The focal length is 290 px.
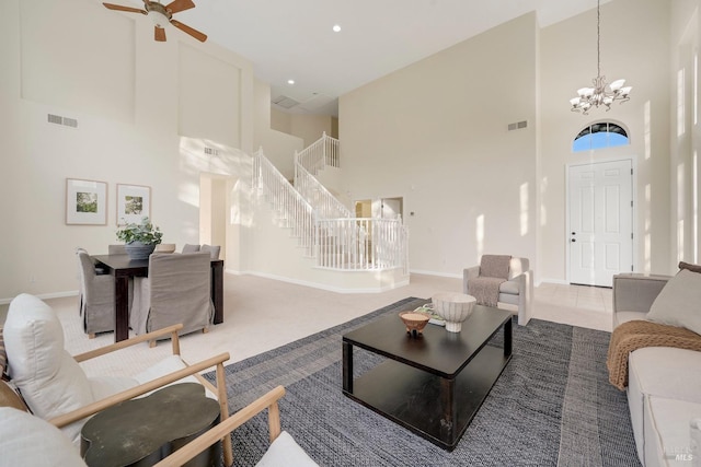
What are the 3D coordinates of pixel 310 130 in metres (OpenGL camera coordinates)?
(-1.50, 3.87, -10.86)

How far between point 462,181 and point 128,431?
6.85 metres

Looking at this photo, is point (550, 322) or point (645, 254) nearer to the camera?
point (550, 322)

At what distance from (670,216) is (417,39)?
5.88m

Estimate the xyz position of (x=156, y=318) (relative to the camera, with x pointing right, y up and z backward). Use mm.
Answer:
(-1887, -829, -2803)

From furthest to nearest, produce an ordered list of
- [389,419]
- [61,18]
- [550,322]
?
[61,18], [550,322], [389,419]

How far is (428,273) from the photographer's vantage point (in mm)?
7211

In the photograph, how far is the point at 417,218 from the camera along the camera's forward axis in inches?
293

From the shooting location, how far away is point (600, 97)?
4484 millimetres

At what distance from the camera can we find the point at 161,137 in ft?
19.3

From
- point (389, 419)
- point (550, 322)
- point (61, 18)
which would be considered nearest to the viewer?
point (389, 419)

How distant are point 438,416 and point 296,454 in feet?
3.53

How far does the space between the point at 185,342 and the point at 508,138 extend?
6618mm

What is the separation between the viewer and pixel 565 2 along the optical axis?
5.45 m

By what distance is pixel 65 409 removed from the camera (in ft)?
3.45

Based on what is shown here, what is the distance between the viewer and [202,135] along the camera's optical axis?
259 inches

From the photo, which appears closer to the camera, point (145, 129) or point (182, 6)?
point (182, 6)

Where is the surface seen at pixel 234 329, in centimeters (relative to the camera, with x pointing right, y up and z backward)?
(-132, -110, -329)

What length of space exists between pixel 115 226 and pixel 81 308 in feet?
8.63

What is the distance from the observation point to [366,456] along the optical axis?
1482 millimetres

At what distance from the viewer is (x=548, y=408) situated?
1855 millimetres

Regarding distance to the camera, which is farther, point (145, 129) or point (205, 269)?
point (145, 129)

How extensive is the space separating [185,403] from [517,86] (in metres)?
7.25
